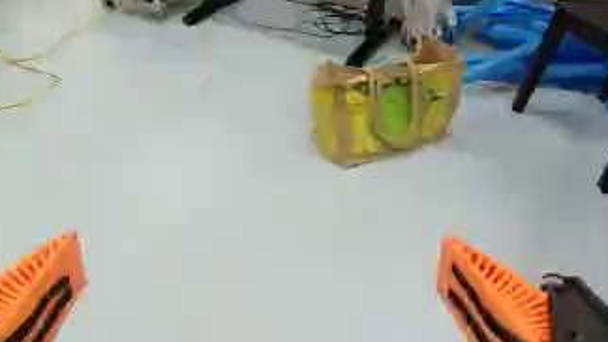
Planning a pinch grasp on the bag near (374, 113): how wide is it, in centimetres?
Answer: About 28.6 centimetres
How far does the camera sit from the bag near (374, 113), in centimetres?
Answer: About 144.7 centimetres
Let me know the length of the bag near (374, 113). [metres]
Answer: About 0.493 metres
